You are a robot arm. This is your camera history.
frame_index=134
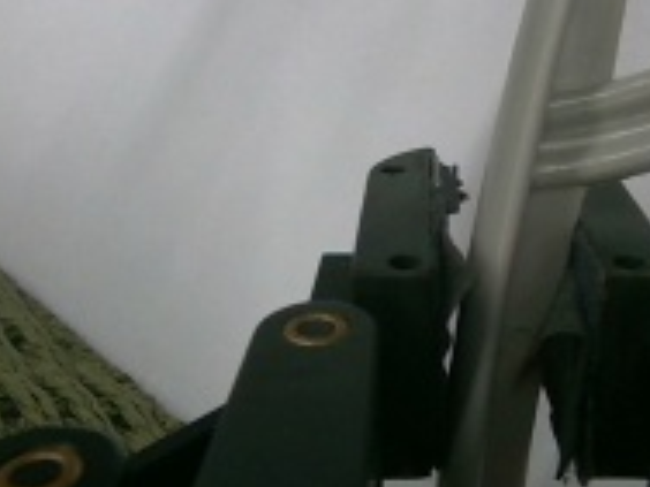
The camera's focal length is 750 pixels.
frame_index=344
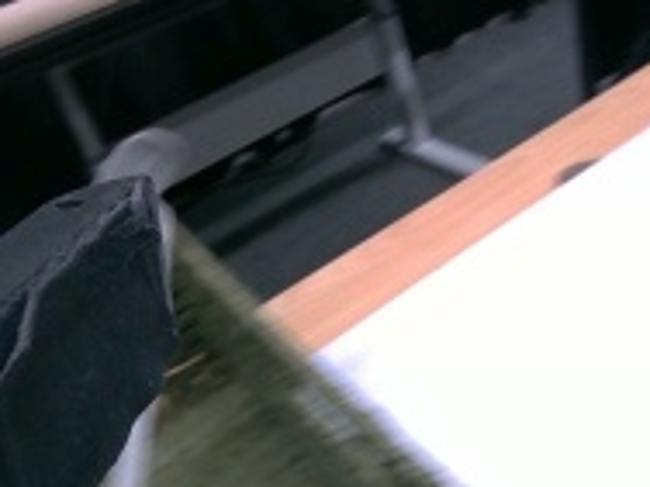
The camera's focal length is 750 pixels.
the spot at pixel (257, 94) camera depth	1804 mm.
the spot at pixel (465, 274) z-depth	455 mm.
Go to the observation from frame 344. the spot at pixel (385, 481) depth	240 mm.
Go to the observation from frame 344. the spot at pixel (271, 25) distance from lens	1826 mm.
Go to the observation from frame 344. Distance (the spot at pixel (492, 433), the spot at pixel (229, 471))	131 mm.
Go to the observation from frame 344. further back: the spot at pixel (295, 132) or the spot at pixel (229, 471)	The spot at pixel (295, 132).
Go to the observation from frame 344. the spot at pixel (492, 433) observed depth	348 mm.
